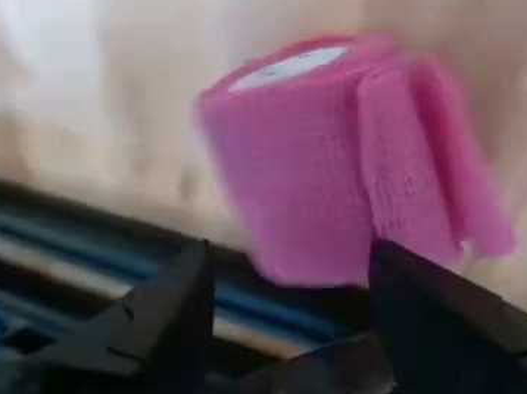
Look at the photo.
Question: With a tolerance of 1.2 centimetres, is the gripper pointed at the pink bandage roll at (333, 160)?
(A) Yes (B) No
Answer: B

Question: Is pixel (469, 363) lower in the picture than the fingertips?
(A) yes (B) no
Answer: A

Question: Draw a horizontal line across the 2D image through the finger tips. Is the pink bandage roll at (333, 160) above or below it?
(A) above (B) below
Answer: A

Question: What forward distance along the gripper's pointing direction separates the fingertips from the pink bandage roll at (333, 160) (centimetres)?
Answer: 0.7 centimetres

